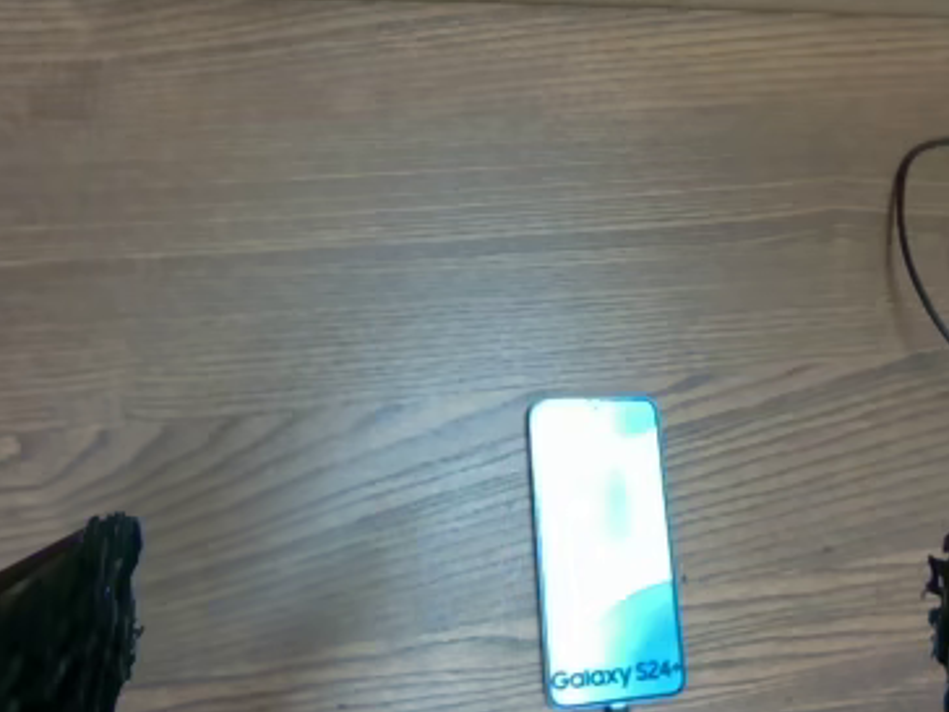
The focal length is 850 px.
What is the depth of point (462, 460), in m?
0.462
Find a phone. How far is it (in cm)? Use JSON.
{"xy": [613, 663], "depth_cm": 44.1}
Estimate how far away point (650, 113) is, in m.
0.558
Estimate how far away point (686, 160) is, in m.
0.553
